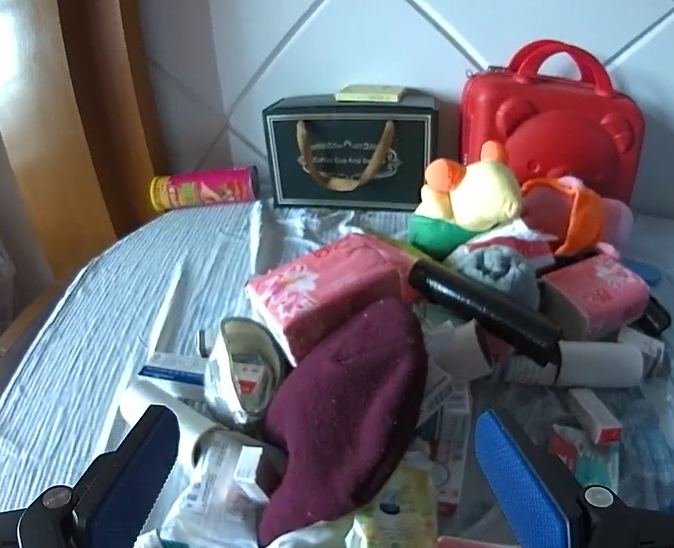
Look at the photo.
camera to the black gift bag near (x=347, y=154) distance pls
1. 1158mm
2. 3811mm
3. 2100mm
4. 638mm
4. 638mm
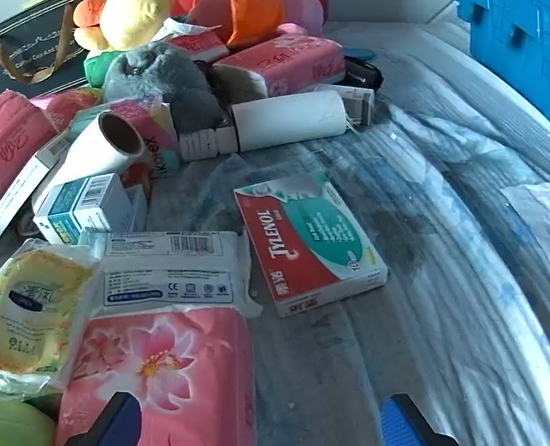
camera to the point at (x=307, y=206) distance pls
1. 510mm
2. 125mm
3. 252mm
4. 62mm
3. 252mm
